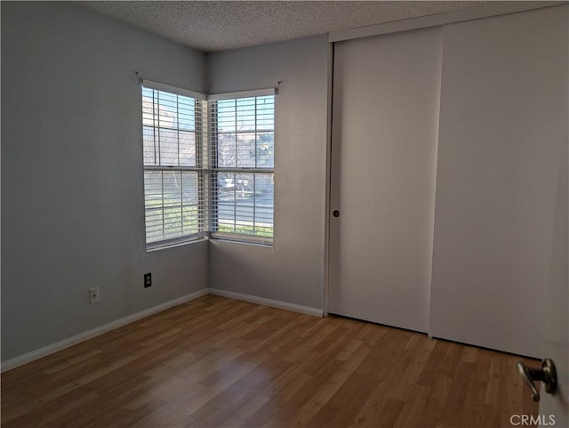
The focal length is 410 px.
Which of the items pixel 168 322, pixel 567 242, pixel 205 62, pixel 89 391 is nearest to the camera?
pixel 567 242

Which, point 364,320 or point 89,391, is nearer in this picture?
point 89,391

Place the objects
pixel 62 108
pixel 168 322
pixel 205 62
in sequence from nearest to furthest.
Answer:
pixel 62 108, pixel 168 322, pixel 205 62

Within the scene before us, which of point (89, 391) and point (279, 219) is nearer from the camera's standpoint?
point (89, 391)

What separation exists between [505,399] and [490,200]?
52.3 inches

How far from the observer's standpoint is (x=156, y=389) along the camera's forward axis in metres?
2.47

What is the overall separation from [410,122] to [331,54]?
922mm

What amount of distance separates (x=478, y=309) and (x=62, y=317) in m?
3.09

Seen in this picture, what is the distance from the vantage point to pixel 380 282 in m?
3.50

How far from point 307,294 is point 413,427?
179 cm

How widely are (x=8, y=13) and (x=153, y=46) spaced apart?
46.9 inches

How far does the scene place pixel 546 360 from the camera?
0.92 meters

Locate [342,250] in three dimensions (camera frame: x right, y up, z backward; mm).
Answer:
(523, -327, -3660)

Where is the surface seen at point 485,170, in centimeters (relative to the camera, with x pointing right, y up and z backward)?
(146, 32, -296)

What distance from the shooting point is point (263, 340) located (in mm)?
3195

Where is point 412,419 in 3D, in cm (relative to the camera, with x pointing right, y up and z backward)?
(68, -110, -219)

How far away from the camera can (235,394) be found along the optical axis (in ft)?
7.92

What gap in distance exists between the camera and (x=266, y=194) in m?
4.00

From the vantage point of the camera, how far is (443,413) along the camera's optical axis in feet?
7.37

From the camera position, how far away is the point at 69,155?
9.67 ft

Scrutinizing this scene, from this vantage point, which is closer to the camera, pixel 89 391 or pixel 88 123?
pixel 89 391

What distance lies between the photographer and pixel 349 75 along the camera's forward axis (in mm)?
3486

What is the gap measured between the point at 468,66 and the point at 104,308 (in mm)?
3363
